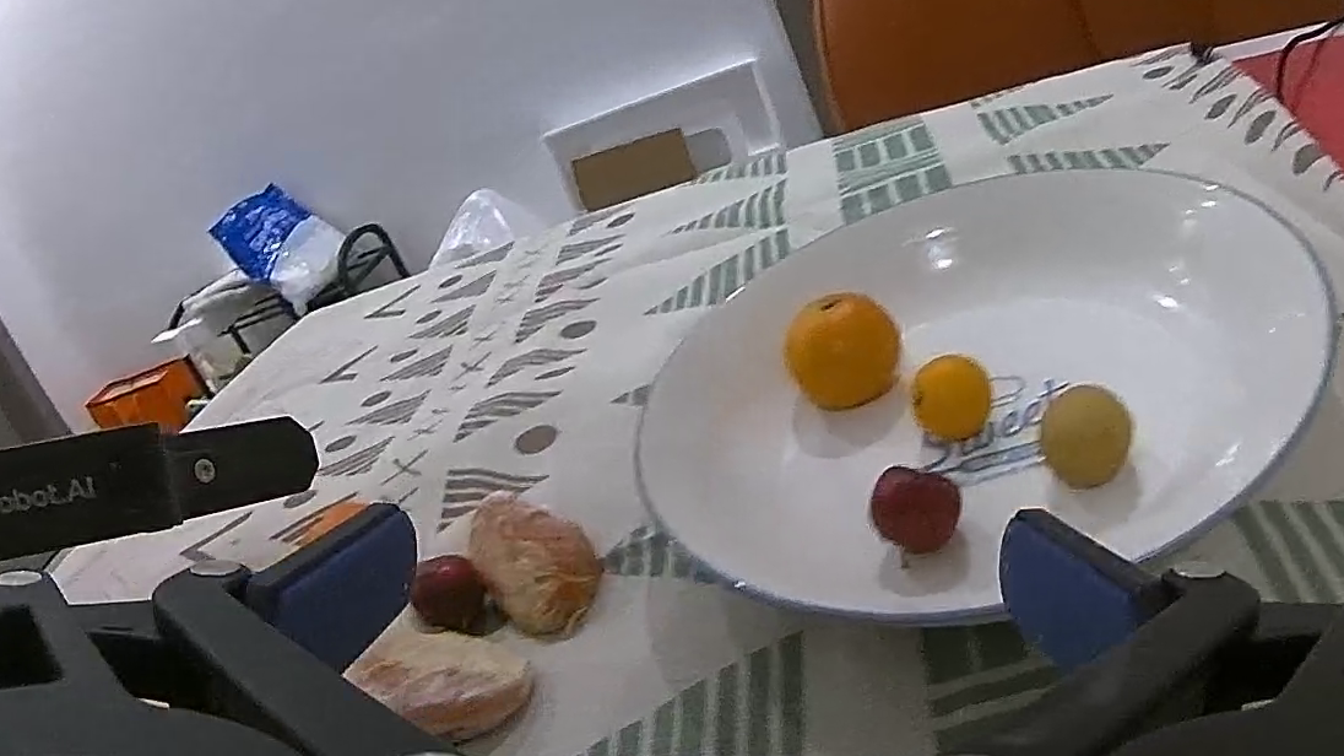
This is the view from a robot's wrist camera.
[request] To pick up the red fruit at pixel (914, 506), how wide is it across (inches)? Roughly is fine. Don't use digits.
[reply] One inch.
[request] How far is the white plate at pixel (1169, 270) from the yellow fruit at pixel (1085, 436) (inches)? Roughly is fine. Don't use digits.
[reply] Three inches.
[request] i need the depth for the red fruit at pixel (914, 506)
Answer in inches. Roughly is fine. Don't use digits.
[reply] Nine inches.
